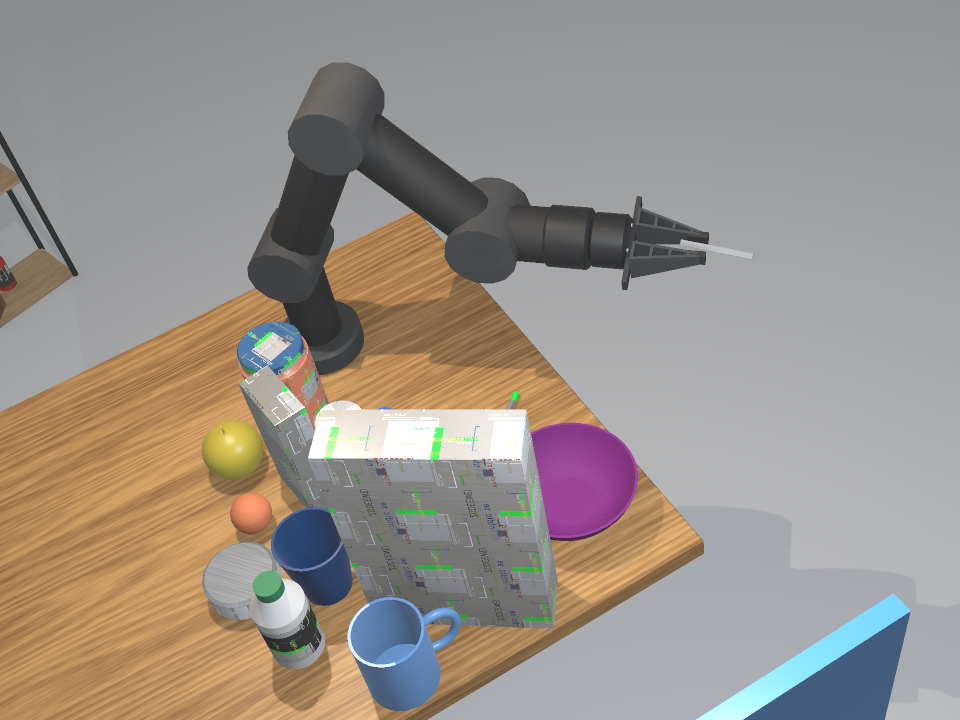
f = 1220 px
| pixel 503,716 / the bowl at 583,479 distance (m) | 0.92 |
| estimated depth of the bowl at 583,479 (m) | 1.40 |
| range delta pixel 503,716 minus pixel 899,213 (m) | -0.69 |
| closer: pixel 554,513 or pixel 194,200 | pixel 554,513 |
